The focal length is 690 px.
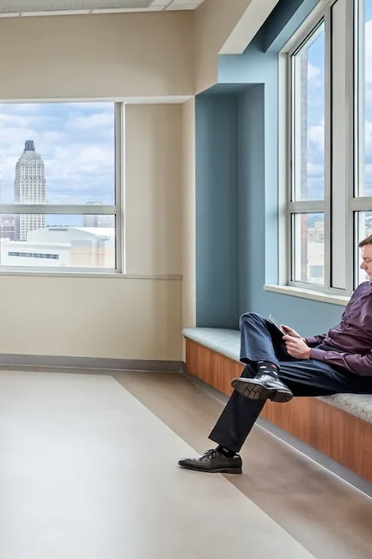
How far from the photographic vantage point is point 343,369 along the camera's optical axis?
3491 millimetres

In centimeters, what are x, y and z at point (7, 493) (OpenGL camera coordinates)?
(-82, -98, -320)

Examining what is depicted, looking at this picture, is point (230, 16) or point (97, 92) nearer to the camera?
point (230, 16)

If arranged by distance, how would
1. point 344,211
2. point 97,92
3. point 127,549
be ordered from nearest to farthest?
point 127,549 → point 344,211 → point 97,92

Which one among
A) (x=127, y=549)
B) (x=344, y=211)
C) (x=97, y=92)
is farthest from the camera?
(x=97, y=92)

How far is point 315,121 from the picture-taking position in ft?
16.0

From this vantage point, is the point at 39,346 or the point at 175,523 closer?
the point at 175,523

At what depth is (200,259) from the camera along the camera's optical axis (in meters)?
5.75

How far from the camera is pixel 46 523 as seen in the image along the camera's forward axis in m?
2.90

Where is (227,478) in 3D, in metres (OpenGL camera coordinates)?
(0.20, -0.97, -3.51)

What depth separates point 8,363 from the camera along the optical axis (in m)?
6.22

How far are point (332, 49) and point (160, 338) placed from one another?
289 centimetres

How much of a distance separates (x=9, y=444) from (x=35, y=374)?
1903 mm

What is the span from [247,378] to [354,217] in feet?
4.82

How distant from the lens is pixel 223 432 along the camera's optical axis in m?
3.54

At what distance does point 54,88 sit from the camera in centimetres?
569

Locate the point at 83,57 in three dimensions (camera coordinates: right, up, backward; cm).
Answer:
(-86, 187, -565)

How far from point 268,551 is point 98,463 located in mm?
1222

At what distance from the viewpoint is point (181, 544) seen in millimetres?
2735

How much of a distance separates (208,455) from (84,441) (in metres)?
0.83

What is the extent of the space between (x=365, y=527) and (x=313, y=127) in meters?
2.86

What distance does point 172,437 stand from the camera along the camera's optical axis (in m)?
4.17

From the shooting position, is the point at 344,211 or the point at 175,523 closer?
the point at 175,523
